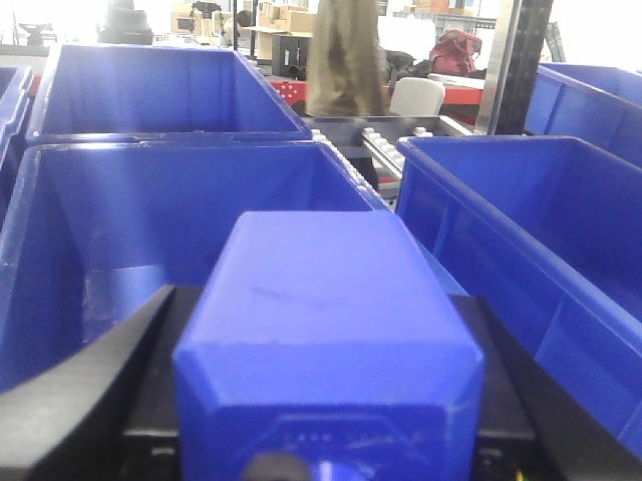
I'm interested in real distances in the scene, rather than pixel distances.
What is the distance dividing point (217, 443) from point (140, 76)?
1047 millimetres

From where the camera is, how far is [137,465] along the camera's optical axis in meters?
0.079

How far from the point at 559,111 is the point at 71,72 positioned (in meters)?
1.125

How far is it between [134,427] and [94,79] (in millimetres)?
1033

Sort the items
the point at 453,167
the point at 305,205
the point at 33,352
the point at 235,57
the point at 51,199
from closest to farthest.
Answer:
1. the point at 33,352
2. the point at 51,199
3. the point at 305,205
4. the point at 453,167
5. the point at 235,57

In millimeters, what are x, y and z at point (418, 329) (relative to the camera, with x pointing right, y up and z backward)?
(16, -17, -75)

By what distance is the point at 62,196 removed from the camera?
0.575 meters

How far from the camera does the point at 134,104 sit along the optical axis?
3.368 ft

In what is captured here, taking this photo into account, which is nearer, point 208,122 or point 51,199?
point 51,199

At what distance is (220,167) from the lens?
0.624 m

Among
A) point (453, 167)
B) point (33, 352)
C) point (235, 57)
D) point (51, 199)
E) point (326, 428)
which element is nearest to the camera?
point (326, 428)

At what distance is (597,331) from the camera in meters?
0.429

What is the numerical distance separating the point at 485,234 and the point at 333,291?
50.9 centimetres

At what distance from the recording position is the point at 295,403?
6.6 centimetres

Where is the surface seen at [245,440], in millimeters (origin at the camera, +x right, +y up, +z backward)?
(-9, -30, -68)

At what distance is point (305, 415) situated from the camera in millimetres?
65

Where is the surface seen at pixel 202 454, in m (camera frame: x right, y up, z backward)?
(-0.015, -0.033, -0.071)

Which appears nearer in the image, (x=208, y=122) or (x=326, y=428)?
(x=326, y=428)

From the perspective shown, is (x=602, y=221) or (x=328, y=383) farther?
(x=602, y=221)

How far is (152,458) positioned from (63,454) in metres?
0.019

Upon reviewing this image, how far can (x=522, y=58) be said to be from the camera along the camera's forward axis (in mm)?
807

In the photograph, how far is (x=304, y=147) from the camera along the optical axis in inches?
25.71

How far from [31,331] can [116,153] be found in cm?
24.5
